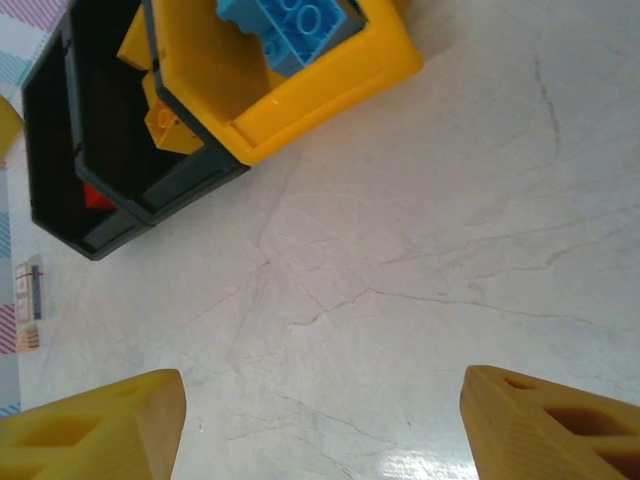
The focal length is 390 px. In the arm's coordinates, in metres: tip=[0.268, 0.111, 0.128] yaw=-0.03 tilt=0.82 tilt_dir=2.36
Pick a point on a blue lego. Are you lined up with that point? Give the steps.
Blue lego: pixel (296, 30)
Spot straight below the gripper: (476, 326)
Gap right in the image: about -0.068 m
Gap up in the image: about 0.149 m
Image right, in the arm's axes = (cos(yaw), sin(yaw)) = (cos(-0.03), sin(-0.03)) = (1.000, -0.030)
Image up, in the arm's axes = (-sin(yaw), cos(yaw)) = (0.030, 1.000)
Move = gap right * image right + gap up * image up = -0.068 * (1.000, -0.030) + 0.149 * (0.030, 1.000) = (-0.064, 0.151) m
New position = tip + move = (0.268, 0.111) + (-0.064, 0.151) = (0.204, 0.262) m
Distance to move = sqrt((-0.064)^2 + 0.151^2) = 0.164 m
Lined up (within 0.02 m)? 0.164 >= 0.02, so no
